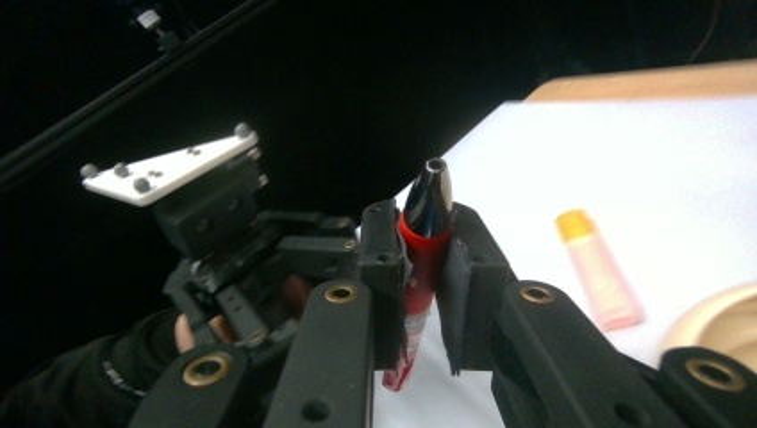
How wide should I open the fingers to get around the white glue stick seen at (613,304)?
[1] 8 millimetres
[2] 4 millimetres
[3] 15 millimetres
[4] 28 millimetres
4
What's the depth to the pen seen at (424,223)?
[1] 87 millimetres
[2] 183 millimetres
[3] 41 millimetres
1
